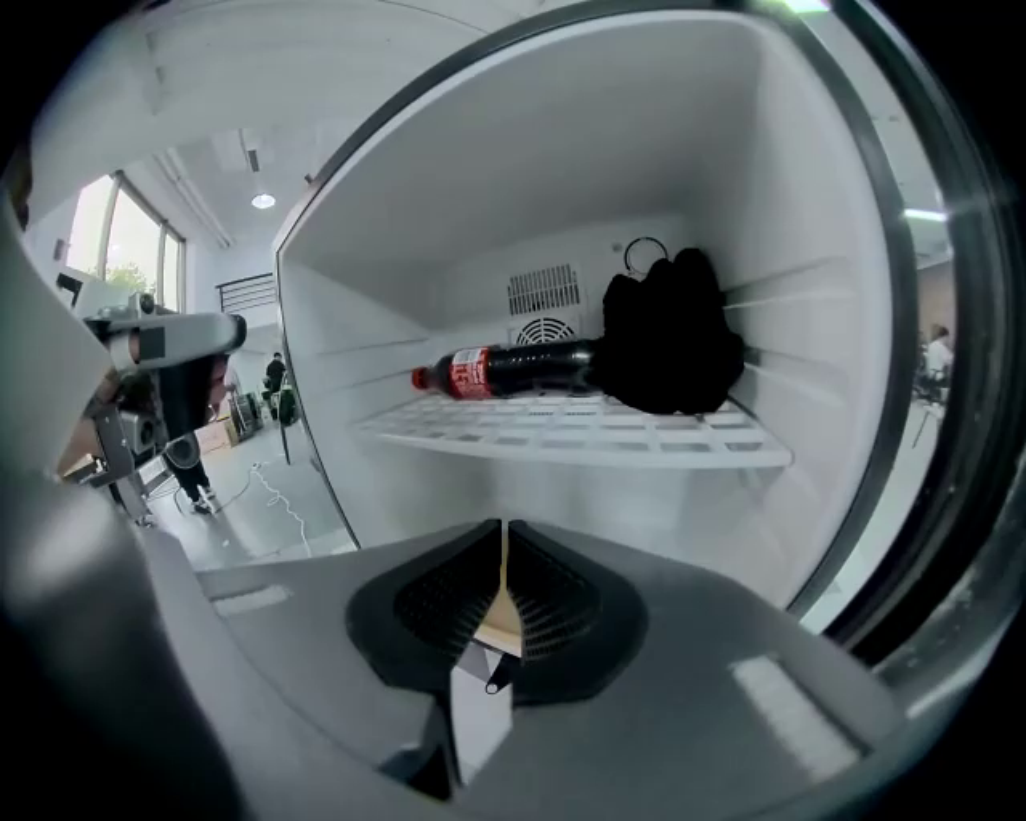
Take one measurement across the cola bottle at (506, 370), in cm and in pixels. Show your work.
True size ~ 5.2 cm
Edge pixels: (505, 347), (508, 396)
Size in pixels = sqrt((508 - 505)**2 + (396 - 347)**2) = 49 px
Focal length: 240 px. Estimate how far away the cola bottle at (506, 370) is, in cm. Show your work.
Depth = focal length * true size / size in pixels = 240 * 5.2 / 49 = 25.5 cm
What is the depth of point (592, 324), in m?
0.254
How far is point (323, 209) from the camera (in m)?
0.124
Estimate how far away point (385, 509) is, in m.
0.276
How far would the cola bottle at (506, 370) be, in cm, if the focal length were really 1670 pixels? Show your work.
Depth = focal length * true size / size in pixels = 1670 * 5.2 / 49 = 177.2 cm
